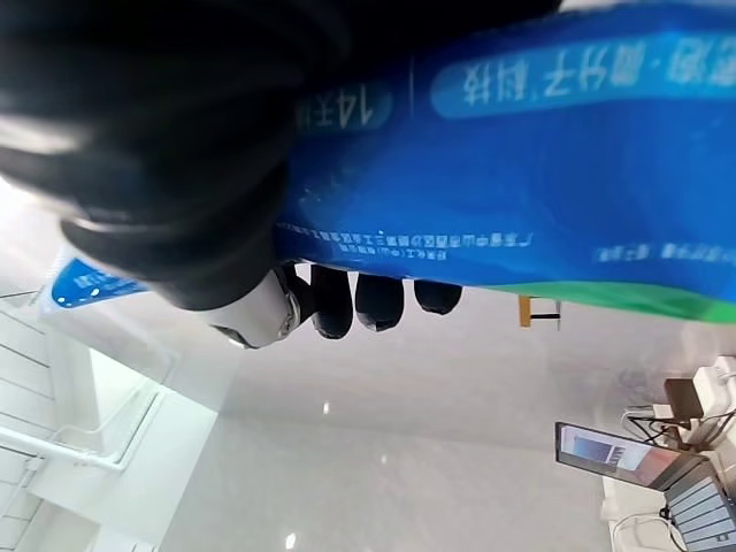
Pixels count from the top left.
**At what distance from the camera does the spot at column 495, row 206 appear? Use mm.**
70 millimeters

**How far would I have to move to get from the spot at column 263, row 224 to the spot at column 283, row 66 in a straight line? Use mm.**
28 millimeters

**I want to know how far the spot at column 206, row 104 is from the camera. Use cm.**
5.5 centimeters

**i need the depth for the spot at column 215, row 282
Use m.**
0.080 meters

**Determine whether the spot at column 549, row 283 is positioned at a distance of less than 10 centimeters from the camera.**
Yes

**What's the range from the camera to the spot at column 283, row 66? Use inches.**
2.4 inches

